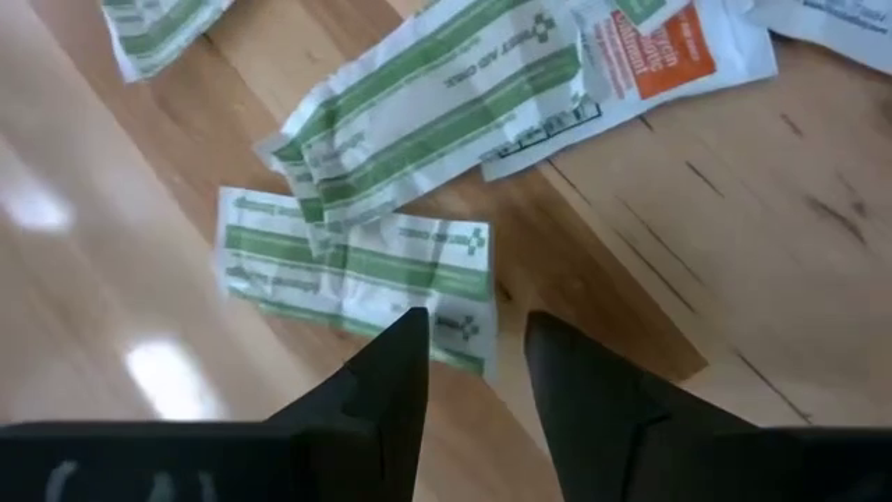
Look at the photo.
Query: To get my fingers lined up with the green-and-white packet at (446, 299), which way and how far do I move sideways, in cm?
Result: 1.1 cm to the left.
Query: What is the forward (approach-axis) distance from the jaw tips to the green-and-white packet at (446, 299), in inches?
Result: 0.4 in.
